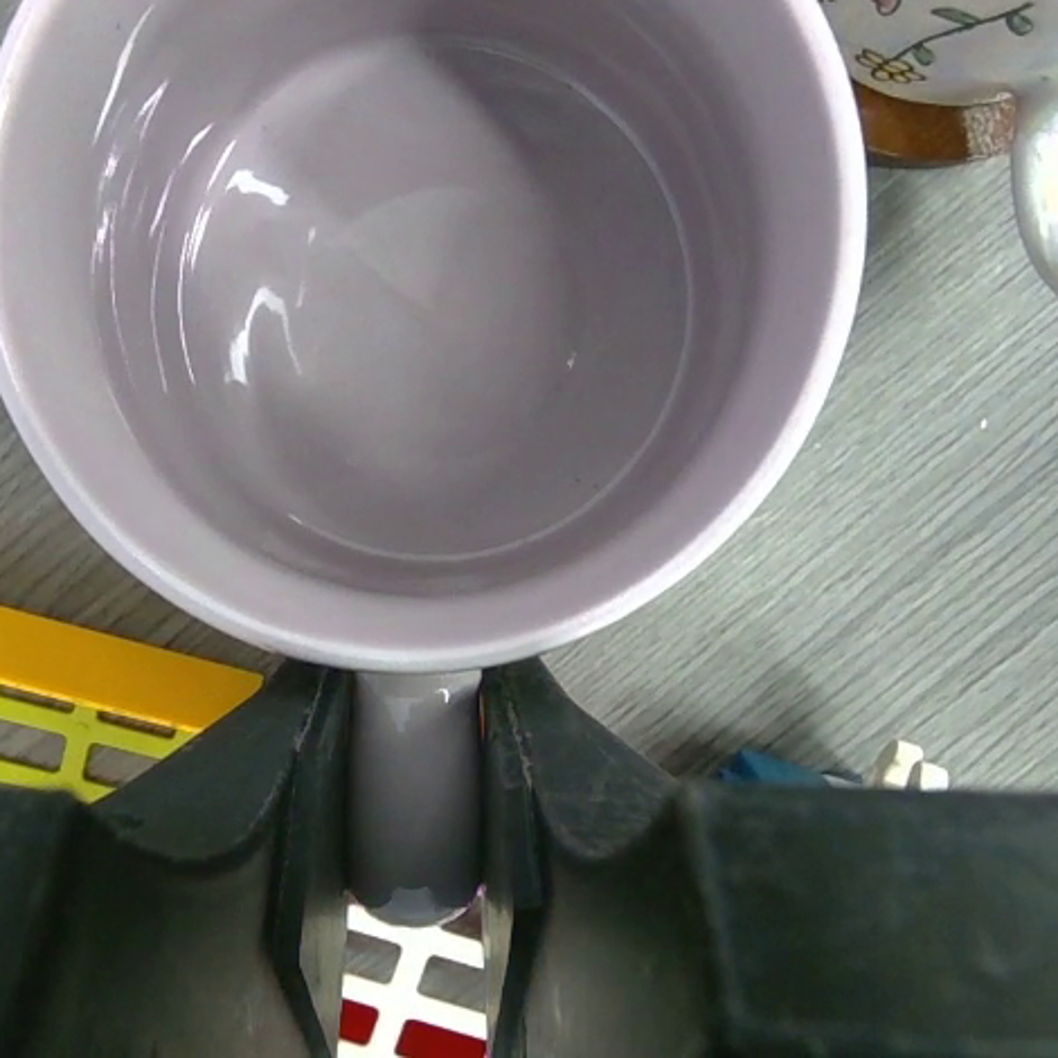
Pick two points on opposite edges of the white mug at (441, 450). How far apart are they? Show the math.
True span ≈ 7.7 cm
Opposite edges: (32, 450), (795, 450)
Apparent span = 795 - 32 = 763 px
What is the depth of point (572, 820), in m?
0.07
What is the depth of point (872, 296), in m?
0.20
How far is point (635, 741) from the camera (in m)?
0.22
